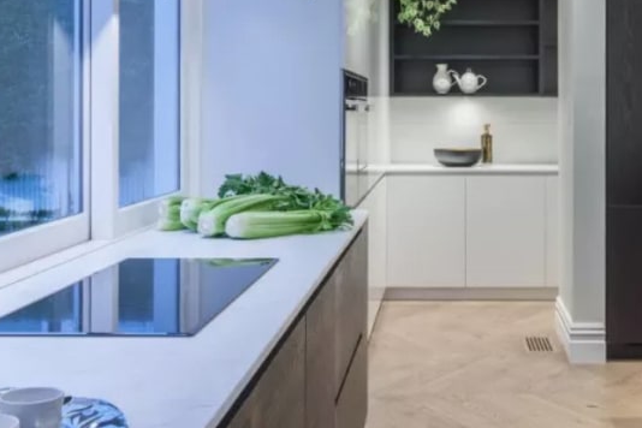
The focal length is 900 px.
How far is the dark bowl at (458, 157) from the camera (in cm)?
577.0
